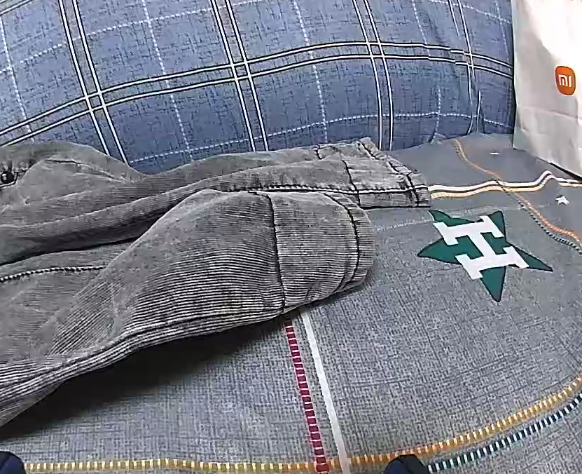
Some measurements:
Between point column 115, row 263 and point column 113, row 246, the one that lies farther from the camera is point column 113, row 246.
The photo places point column 497, row 242 at a depth of 31.4 cm.
Of the two, point column 447, row 472 and point column 517, row 165, the farther is point column 517, row 165.
